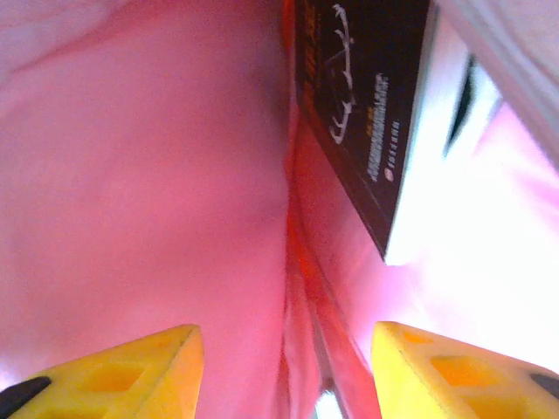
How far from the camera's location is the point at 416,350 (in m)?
0.072

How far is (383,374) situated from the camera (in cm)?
8.4

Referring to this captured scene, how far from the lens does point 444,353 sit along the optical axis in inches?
2.82

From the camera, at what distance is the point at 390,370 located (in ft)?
0.256

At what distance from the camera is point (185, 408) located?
8.0cm

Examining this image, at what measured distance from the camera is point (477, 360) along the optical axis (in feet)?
0.225

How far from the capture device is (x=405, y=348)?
73mm

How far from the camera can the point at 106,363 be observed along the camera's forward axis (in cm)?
7.2

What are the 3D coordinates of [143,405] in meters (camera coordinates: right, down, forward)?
(-0.023, 0.033, 0.058)

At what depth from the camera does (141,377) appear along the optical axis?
65 mm
